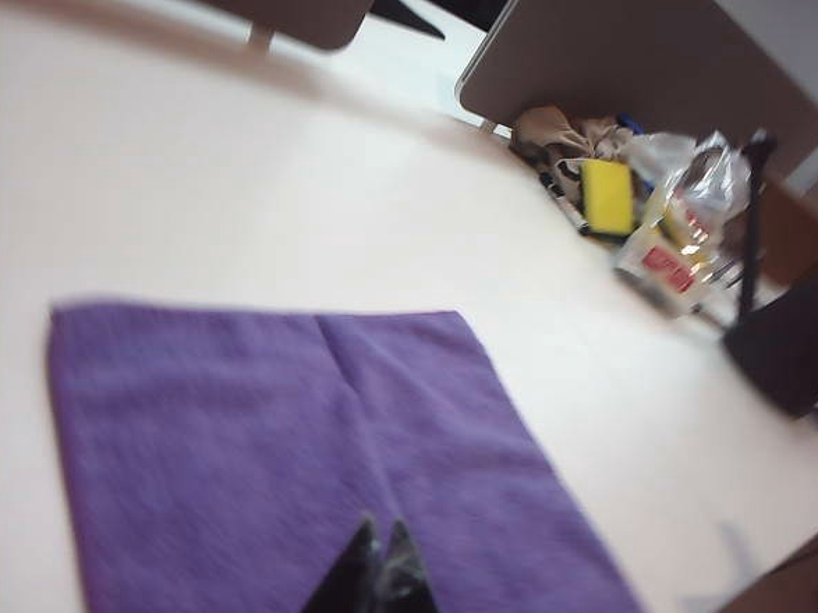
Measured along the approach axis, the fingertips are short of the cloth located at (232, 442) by 6.4 inches.
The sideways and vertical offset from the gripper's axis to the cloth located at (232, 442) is 3.7 inches left and 5.1 inches down.
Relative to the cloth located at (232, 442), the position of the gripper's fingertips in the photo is lower.
